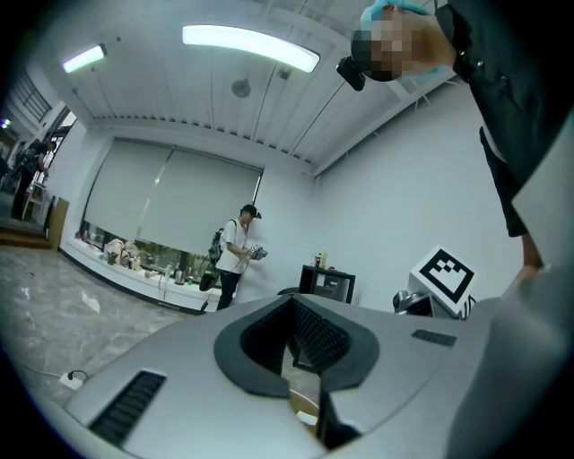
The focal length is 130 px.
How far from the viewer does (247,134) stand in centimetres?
190.7

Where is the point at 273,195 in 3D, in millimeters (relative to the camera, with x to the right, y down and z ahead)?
(-265, -540, 2198)

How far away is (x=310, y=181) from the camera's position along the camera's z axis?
2.52 meters

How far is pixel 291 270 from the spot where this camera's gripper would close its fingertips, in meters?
2.07

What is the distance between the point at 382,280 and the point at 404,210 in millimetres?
637

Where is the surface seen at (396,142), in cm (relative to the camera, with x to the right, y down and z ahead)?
(114.0, -90.6, 106.2)

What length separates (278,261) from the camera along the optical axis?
80.51 inches

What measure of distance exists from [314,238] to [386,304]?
146.7 cm

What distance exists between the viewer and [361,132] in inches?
52.74

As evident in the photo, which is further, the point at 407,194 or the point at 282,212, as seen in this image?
the point at 282,212

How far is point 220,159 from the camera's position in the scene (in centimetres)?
206.7

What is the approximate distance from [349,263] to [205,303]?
6.260 feet

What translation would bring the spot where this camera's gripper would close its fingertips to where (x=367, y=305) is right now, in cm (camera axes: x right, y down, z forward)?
(72.0, 66.6, 94.9)

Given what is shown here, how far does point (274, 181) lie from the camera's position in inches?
88.65

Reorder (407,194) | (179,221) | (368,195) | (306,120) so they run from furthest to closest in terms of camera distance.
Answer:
(179,221)
(306,120)
(368,195)
(407,194)

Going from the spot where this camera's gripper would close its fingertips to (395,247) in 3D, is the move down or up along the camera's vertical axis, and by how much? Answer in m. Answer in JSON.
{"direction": "down", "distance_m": 0.114}

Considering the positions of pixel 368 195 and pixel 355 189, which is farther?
pixel 355 189

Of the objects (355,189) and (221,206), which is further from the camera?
(221,206)

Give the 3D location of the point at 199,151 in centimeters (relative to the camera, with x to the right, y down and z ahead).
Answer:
(-158.2, -135.3, 194.7)

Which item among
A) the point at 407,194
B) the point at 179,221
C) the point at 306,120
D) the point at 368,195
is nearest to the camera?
the point at 407,194

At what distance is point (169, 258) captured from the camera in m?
1.63

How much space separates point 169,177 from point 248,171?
4.547 feet

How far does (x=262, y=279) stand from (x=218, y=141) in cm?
228.8

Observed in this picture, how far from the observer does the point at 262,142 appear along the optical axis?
2067mm

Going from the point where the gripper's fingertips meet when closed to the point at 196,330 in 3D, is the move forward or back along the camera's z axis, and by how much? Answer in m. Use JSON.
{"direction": "back", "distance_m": 0.055}

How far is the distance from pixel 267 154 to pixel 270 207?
3.001 ft

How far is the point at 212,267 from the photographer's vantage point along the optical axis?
4.924 feet
